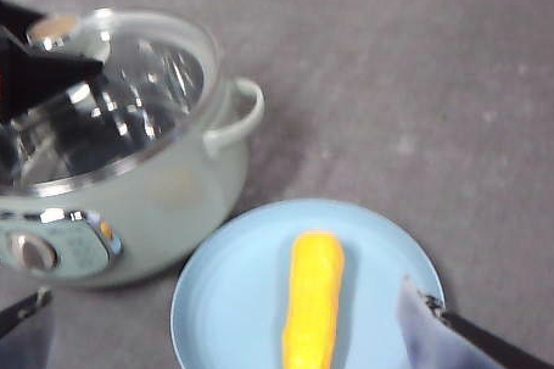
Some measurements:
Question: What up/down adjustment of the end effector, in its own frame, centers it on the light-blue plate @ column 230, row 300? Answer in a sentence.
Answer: The TCP, moving up or down in gripper coordinates to center on the light-blue plate @ column 230, row 300, needs to go 16.2 centimeters down.

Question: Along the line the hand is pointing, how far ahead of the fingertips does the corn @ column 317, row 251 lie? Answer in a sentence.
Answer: Moving straight along its axis, the tool tip reaches the level of the corn @ column 317, row 251 after 25.4 centimeters.

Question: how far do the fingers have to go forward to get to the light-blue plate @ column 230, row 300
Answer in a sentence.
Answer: The forward distance from the fingertips along the gripper's axis to the light-blue plate @ column 230, row 300 is 26.3 centimeters.

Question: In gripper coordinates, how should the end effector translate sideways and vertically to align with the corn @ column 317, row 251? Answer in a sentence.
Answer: To center the corn @ column 317, row 251 on the tool axis, the gripper moves 6.5 centimeters right and 11.4 centimeters down.

